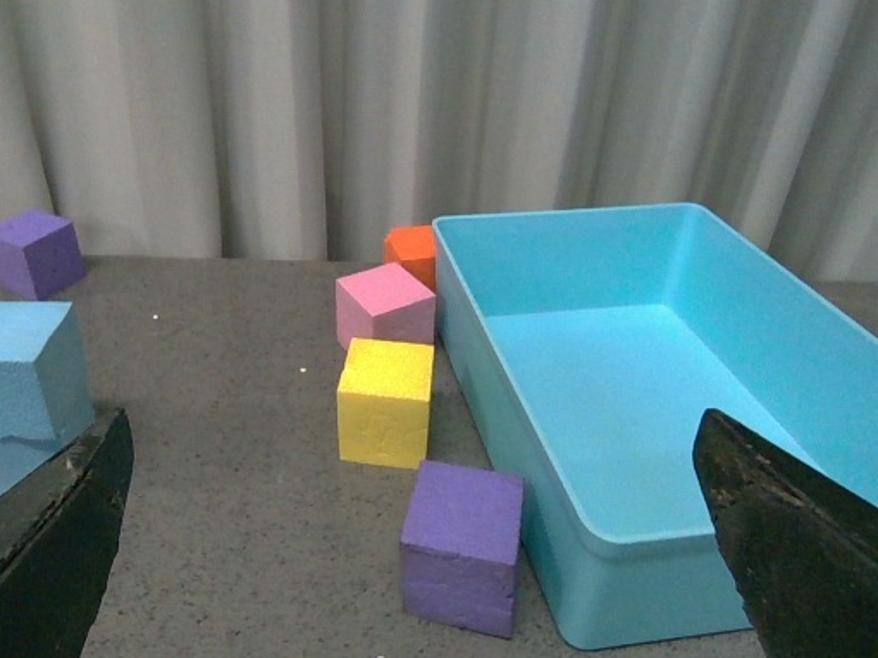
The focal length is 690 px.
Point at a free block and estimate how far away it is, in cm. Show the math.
Location: (458, 540)
Opposite edges: (450, 624), (476, 469)
Size in the image = √((476 - 450)² + (624 - 469)²) = 157 px
Real size ≈ 8.2 cm
Depth = focal length × real size / size in the image = 690 × 8.2 / 157 = 36.0 cm
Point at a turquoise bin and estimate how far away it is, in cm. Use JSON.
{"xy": [596, 326], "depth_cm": 61.2}
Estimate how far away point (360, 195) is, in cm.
72.8
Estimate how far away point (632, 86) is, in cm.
67.8
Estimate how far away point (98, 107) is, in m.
0.660
